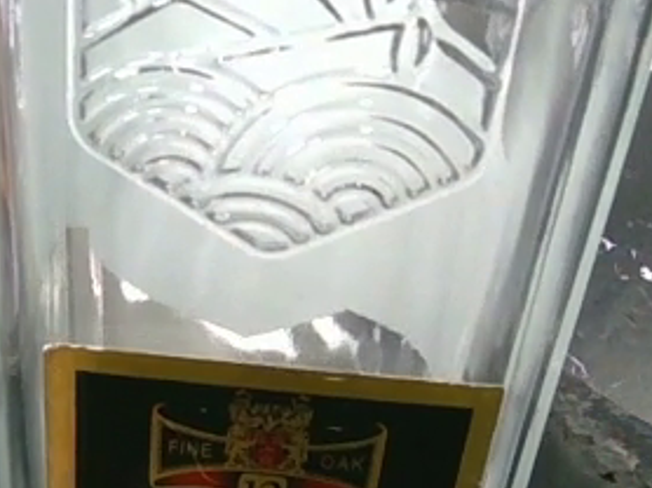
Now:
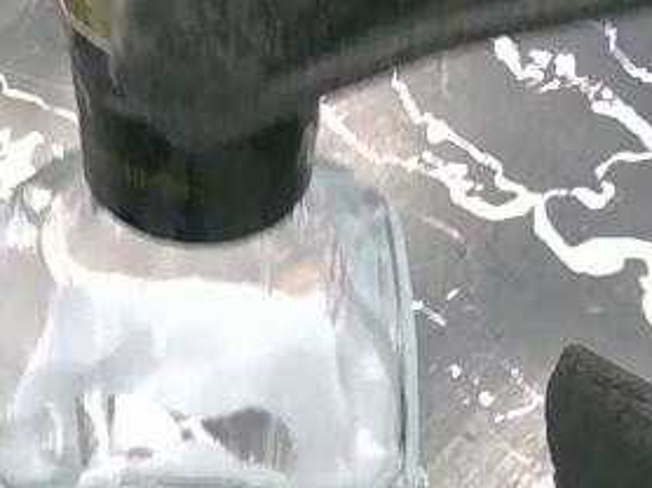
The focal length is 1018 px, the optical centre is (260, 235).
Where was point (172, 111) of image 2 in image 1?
moved
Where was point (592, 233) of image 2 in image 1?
out of view
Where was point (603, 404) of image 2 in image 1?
on the gripper
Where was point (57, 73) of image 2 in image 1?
out of view
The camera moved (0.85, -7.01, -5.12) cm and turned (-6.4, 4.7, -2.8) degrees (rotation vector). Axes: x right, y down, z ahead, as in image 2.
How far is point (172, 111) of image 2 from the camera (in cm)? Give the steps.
Same point in image 1: it moved, so can't triangulate
Depth by eye ≈ 9.1 cm
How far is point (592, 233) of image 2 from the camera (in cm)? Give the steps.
Same point in image 1: out of view, so can't triangulate
Depth by eye ≈ 34.8 cm
